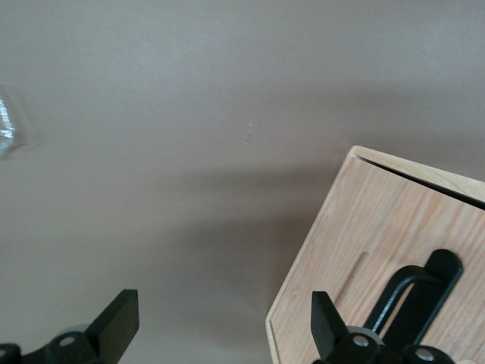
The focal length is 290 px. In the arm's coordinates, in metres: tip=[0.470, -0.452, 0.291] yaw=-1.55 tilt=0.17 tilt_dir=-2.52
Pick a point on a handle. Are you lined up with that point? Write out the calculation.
Handle: at (413, 292)
Where the gripper would land: (216, 164)
Error right in the picture ≈ 0.145 m
Error up in the picture ≈ -0.049 m
Picture right, in the arm's axes = (cos(yaw), sin(yaw)) = (cos(-1.55), sin(-1.55)) = (0.021, -1.000)
Picture up, in the arm's axes = (-sin(yaw), cos(yaw)) = (1.000, 0.021)
Move = error right * picture right + error up * picture up = 0.145 * (0.021, -1.000) + (-0.049) * (1.000, 0.021) = (-0.046, -0.146) m
New position = tip + move = (0.470, -0.452) + (-0.046, -0.146) = (0.424, -0.598) m
Distance to move = sqrt((-0.046)^2 + (-0.146)^2) = 0.153 m
Lined up (within 0.02 m)? 0.153 >= 0.02, so no
